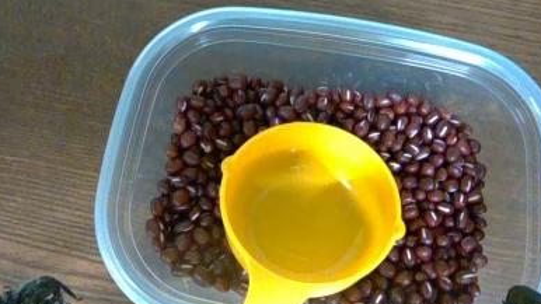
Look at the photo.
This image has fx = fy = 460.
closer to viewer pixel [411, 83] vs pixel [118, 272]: Pixel [118, 272].
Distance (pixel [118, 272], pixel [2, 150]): 12.7cm.
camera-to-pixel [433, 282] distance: 17.8cm.
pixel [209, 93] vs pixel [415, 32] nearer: Pixel [415, 32].
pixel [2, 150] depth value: 23.1cm.
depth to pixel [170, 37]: 16.5cm.
